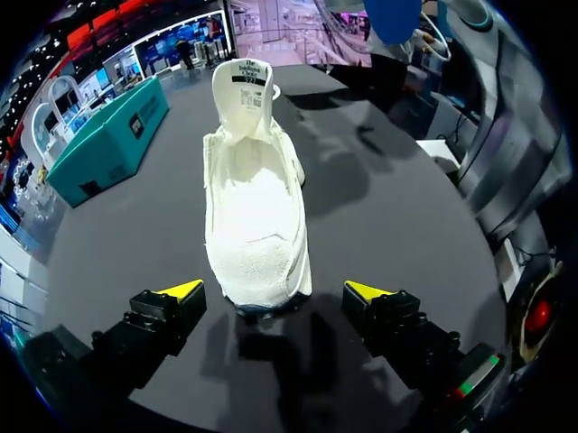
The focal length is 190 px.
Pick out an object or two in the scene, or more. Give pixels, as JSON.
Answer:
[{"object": "shoe", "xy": [256, 207]}]

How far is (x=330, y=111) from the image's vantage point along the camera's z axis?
391 millimetres

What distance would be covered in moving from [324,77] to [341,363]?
0.797 metres

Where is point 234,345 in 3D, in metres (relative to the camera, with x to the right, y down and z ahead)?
(-0.048, 0.133, 0.158)

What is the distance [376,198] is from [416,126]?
8.093ft

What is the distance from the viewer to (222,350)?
155 millimetres

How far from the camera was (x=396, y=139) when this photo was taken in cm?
32.6

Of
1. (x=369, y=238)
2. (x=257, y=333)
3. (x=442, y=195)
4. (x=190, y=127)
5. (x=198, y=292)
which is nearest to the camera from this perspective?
(x=198, y=292)

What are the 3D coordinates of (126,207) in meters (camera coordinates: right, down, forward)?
(-0.289, -0.013, 0.272)

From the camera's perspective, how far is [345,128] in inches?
13.64

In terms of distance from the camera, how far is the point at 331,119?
369mm

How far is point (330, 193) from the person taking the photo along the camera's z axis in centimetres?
25.5

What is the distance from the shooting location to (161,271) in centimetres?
20.6

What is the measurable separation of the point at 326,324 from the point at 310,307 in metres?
0.025

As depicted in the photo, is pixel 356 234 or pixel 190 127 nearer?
pixel 356 234

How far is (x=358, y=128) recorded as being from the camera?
347 mm

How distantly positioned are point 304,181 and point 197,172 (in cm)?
18.1

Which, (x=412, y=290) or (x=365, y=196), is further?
(x=365, y=196)
